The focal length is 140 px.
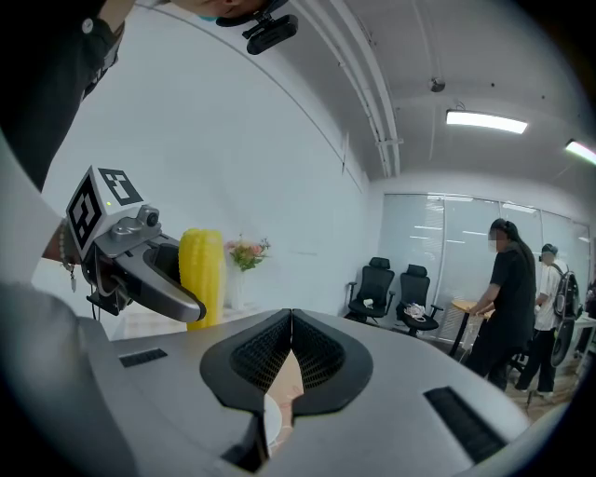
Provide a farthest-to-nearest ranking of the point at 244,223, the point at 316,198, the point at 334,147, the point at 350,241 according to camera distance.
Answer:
the point at 350,241, the point at 334,147, the point at 316,198, the point at 244,223

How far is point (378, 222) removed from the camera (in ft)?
7.36

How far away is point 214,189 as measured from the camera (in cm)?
53.3

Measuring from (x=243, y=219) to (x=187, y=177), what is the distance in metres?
0.31

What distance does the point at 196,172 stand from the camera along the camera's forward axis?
1.527ft

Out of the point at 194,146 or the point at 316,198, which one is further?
the point at 316,198

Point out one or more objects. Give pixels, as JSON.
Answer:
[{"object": "corn cob", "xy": [202, 277]}]

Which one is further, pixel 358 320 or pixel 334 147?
pixel 358 320

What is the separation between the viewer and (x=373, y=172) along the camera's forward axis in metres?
2.37

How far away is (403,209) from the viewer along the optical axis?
2.03m

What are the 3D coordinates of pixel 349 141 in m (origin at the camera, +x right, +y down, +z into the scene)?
(0.687, -1.280, 1.559)

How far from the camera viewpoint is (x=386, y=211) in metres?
2.21

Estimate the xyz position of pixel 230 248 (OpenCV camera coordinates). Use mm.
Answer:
(-309, 44, 614)

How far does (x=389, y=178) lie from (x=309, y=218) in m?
2.18

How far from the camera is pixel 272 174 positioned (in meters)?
0.75

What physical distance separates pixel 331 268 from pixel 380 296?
3.726ft

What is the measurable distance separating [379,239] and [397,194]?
2.897 ft

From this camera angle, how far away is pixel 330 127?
3.878ft
